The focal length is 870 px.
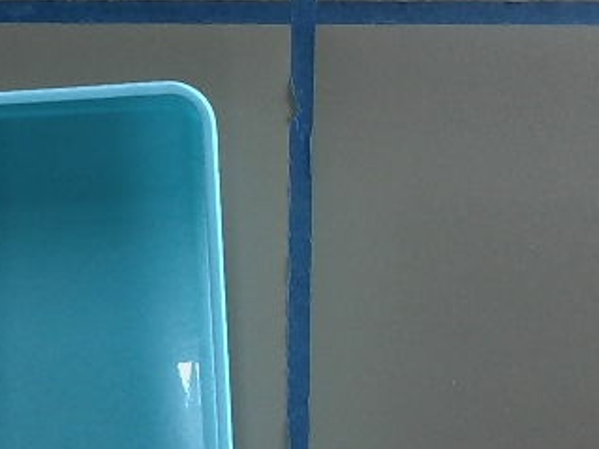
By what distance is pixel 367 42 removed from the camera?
14.82 inches

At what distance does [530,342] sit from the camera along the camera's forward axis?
1.320 feet

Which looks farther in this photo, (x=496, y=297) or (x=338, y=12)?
(x=496, y=297)

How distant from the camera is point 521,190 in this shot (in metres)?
0.39

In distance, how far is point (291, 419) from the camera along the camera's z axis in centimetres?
40.2

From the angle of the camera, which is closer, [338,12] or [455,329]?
[338,12]

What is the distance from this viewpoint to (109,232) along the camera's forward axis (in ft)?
1.25

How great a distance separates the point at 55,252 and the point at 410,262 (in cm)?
15.7

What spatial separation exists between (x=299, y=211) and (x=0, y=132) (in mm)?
136

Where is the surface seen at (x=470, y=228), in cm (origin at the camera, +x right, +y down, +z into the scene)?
(7.5, 0.1, 39.2)

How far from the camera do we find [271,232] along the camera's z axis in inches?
15.27

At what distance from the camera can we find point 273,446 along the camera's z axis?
0.40 metres

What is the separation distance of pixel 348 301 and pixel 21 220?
0.15 m

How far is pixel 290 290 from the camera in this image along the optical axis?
39.2 cm

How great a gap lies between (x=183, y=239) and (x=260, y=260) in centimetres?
3.6

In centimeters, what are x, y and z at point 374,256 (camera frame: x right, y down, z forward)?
(3.3, 1.4, 39.2)

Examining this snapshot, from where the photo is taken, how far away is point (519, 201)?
392 mm

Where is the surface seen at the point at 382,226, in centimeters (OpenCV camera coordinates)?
(3.6, 0.1, 39.0)

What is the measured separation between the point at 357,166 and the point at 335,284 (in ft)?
0.18

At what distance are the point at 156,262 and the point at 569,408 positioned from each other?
0.644 feet
